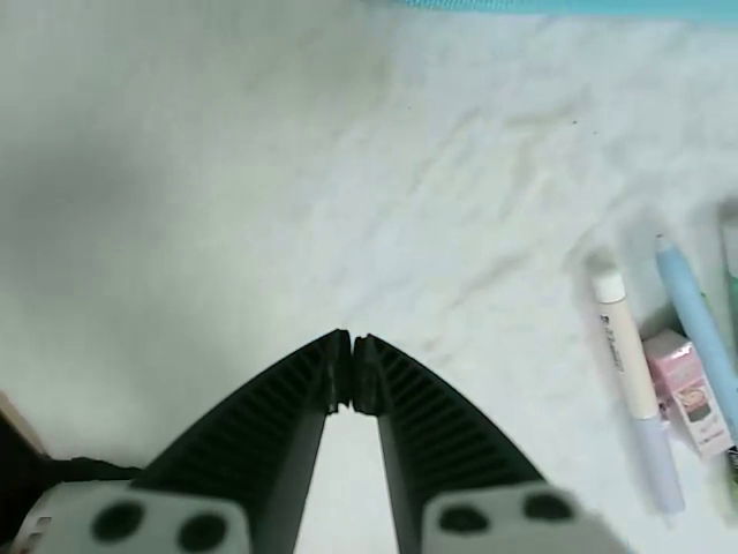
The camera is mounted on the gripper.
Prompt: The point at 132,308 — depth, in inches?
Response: 7.9

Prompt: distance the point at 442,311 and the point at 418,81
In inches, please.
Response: 3.4

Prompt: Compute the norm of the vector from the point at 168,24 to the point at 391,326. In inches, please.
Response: 5.2

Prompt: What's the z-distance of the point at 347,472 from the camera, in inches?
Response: 9.0

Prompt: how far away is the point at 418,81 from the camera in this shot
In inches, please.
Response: 7.3

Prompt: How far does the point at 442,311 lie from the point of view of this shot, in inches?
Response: 8.2

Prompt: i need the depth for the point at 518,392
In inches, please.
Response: 8.8

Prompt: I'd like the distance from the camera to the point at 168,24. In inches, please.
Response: 6.9

